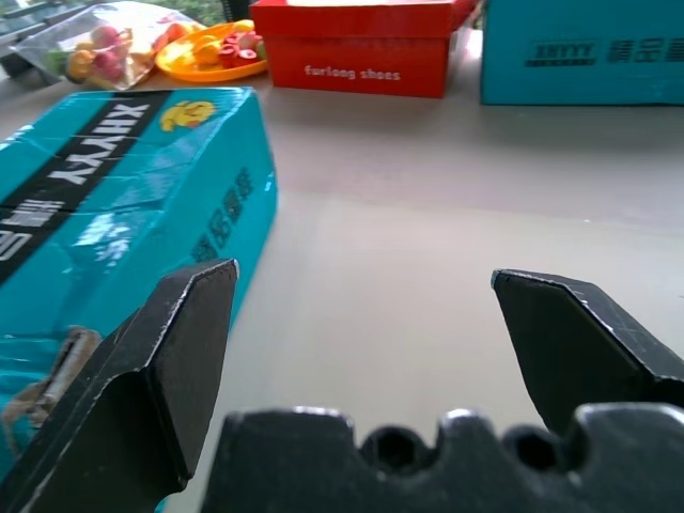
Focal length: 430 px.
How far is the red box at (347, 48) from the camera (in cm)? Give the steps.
Actual span: about 18.0 cm
Opposite edges: (266, 48), (449, 48)
Span in the image = 449 - 266 = 183 px
Depth = focal length * actual span / span in the image = 430 * 18.0 / 183 = 42.3 cm
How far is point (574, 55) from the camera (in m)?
0.337
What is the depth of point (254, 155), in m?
0.244
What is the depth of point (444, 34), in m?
0.358
